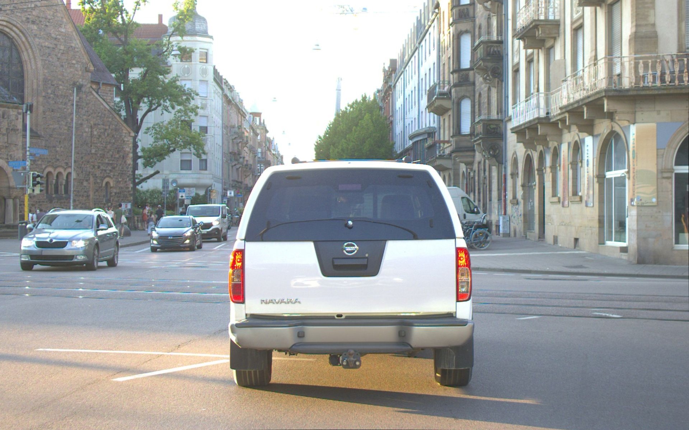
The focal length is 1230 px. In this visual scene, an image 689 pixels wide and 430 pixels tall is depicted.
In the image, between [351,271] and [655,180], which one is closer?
[351,271]

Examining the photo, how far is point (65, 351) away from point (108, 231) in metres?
17.8

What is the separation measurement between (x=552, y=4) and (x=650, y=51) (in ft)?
37.2

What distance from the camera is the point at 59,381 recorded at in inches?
415

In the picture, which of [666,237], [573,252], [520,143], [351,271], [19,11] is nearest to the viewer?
[351,271]

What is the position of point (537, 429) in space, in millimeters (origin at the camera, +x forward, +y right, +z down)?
(8157, 1294, 1443)

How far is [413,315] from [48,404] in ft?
9.84

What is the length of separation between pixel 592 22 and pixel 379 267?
33703 millimetres

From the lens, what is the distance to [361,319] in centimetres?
834

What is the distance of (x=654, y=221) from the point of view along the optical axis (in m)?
33.1

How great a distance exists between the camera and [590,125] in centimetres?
3835

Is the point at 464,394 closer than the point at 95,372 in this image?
Yes

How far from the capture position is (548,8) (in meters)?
44.0

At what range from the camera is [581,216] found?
138 ft

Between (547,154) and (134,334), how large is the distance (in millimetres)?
36040

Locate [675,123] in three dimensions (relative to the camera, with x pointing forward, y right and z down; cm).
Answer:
(3283, 891, -231)

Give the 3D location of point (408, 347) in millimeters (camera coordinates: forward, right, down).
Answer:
(8286, 449, 915)

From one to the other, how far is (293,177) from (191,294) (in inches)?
502

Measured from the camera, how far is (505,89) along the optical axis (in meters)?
60.1

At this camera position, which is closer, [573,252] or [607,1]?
[607,1]

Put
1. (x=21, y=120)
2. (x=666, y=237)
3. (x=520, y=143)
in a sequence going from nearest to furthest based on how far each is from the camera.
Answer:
(x=666, y=237)
(x=520, y=143)
(x=21, y=120)

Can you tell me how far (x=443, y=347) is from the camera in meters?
8.28

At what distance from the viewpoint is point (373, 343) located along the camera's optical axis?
8.36 metres
